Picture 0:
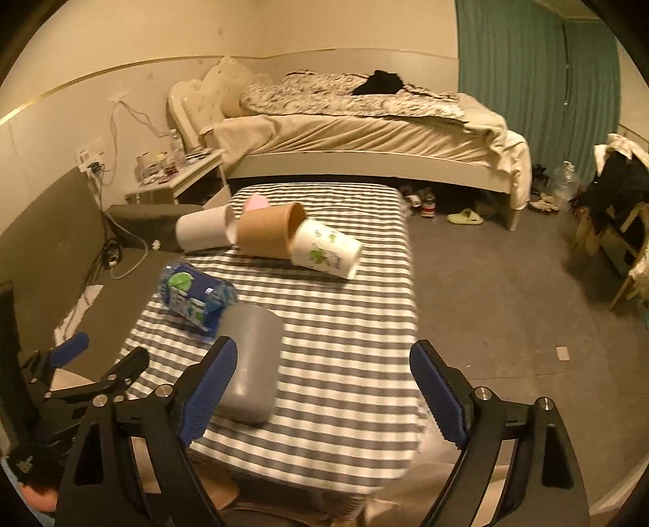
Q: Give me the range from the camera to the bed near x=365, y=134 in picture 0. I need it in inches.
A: 44.7
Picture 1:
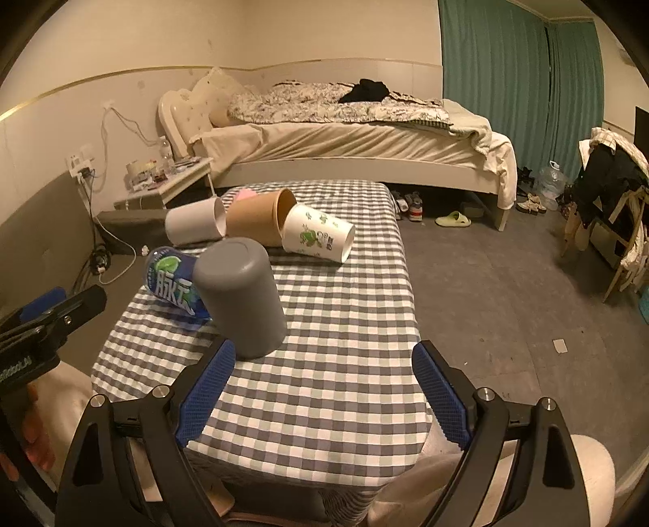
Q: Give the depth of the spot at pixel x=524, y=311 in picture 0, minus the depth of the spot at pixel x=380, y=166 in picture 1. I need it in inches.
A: -14.7
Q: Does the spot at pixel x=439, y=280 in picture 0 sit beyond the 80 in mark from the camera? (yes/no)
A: no
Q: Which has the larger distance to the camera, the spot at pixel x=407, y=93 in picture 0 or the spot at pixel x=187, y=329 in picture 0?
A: spot at pixel x=407, y=93 in picture 0
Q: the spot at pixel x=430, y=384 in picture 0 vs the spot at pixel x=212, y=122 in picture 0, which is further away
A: spot at pixel x=212, y=122 in picture 0
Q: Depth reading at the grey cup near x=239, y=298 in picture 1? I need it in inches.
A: 7.3
